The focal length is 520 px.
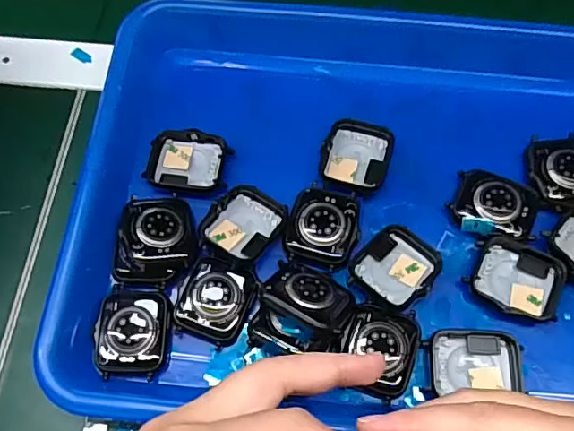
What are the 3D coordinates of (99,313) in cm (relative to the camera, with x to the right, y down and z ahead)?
(-9.6, 5.0, 26.0)

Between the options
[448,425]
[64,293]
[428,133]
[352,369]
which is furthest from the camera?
[428,133]

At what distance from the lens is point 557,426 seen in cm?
16.3

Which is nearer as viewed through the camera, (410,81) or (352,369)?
(352,369)

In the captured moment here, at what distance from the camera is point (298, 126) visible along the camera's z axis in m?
0.32

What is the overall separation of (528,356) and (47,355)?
0.778ft

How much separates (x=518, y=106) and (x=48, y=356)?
0.992 ft

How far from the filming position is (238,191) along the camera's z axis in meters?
0.29

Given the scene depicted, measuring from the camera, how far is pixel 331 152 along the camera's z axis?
0.31 meters

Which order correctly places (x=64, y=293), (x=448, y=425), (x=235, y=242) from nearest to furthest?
(x=448, y=425), (x=64, y=293), (x=235, y=242)

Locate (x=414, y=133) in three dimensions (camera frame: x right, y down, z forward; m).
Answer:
(0.075, -0.047, 0.318)

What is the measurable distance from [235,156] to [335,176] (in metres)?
0.06

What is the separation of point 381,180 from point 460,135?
61 mm

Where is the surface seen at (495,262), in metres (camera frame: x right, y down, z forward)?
(0.110, 0.026, 0.280)

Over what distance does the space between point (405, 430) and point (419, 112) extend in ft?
0.68

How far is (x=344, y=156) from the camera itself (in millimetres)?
308

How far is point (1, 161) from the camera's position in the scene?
48.2 cm

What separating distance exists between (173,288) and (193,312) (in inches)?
0.73

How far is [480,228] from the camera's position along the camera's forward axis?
0.28 m

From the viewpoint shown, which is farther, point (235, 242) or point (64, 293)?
point (235, 242)

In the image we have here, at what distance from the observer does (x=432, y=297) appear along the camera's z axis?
0.28 meters

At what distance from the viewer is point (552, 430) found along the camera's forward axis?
163mm

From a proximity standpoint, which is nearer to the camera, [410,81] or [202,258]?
[202,258]
